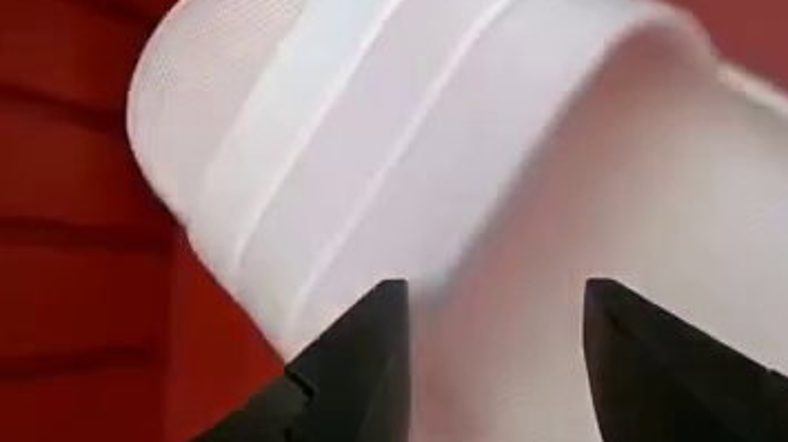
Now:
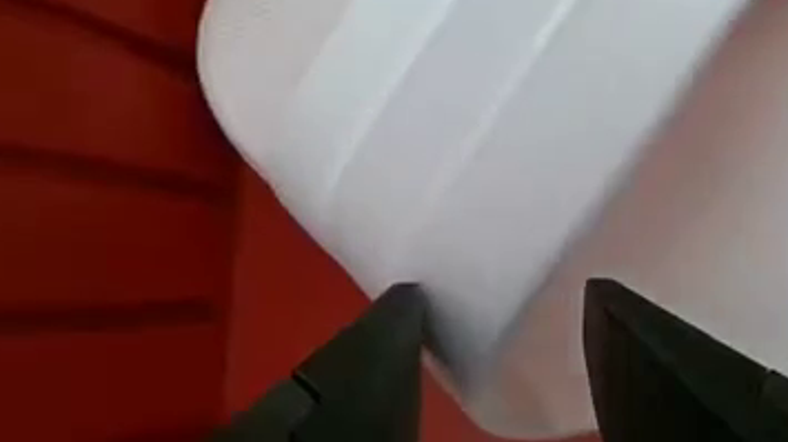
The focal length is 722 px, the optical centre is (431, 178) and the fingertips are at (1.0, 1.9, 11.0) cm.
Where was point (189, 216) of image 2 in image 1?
[126, 267]
